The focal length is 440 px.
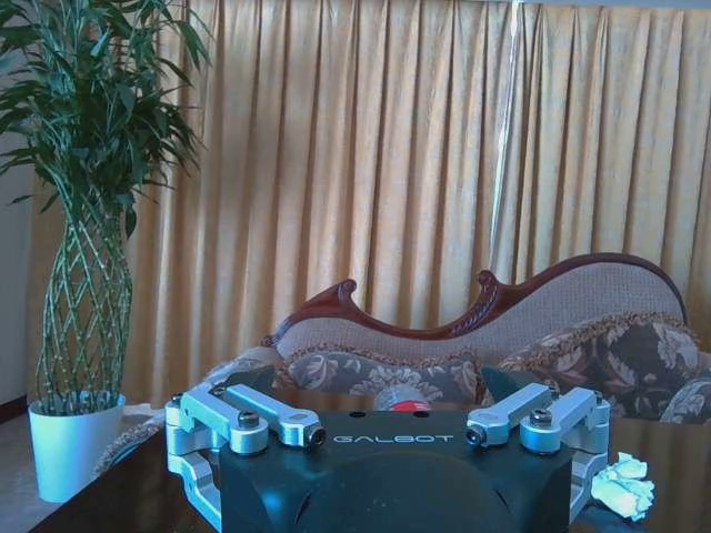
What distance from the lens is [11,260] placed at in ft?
7.449

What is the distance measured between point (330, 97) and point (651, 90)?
166.8 centimetres

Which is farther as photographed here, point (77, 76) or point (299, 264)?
point (299, 264)

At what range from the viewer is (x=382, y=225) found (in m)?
2.309

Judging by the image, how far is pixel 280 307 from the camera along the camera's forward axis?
2372 millimetres

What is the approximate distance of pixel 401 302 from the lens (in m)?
2.322

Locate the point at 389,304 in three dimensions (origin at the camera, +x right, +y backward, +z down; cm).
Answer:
(16.8, -231.2, 17.1)

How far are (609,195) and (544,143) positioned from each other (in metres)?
0.437

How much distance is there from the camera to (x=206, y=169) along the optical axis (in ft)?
7.673

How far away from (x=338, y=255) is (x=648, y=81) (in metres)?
1.848

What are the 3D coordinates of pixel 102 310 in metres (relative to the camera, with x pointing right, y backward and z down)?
(-1.020, -1.740, 0.152)

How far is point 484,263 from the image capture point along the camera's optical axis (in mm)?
2266

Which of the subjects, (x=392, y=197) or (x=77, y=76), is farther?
(x=392, y=197)

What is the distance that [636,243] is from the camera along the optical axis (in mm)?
2279

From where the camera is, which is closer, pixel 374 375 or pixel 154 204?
pixel 374 375

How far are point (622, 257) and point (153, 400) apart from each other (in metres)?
2.388

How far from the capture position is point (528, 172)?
2276 millimetres

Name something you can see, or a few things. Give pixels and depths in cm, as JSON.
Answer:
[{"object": "bottle", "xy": [402, 396], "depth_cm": 46.9}]
